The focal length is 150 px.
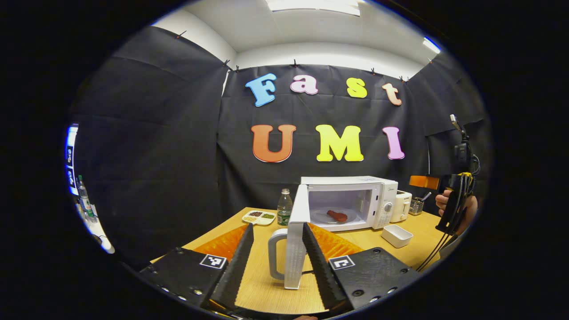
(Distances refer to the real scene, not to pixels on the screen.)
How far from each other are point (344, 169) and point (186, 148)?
1000 millimetres

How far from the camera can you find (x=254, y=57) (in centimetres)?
111.1

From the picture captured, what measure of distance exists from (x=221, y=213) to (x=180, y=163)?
0.488m

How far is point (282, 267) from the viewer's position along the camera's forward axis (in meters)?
0.279

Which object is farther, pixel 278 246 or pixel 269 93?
pixel 269 93

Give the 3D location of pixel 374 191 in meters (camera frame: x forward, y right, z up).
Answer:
(0.448, 0.350, -0.129)

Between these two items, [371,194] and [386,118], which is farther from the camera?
[386,118]

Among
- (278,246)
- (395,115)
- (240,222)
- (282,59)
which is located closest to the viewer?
(278,246)

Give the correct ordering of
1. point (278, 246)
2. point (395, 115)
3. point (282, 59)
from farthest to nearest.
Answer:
point (282, 59)
point (395, 115)
point (278, 246)

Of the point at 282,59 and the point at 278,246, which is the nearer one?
the point at 278,246

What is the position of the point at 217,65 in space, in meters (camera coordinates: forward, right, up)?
(0.801, -0.523, 0.890)

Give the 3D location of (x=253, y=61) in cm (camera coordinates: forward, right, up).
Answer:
(109.9, -30.3, 119.0)

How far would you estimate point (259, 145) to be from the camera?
93.4cm

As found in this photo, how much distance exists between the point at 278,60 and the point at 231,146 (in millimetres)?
1079

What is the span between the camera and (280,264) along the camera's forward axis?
293 mm

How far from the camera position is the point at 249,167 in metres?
0.923

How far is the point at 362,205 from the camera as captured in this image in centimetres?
52.5

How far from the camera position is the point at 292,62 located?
1.046 m

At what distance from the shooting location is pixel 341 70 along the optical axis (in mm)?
923

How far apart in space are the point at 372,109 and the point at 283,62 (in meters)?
0.950

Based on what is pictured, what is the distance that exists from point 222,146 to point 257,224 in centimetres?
63.9

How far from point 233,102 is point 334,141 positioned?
0.810m

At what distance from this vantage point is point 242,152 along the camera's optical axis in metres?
0.928
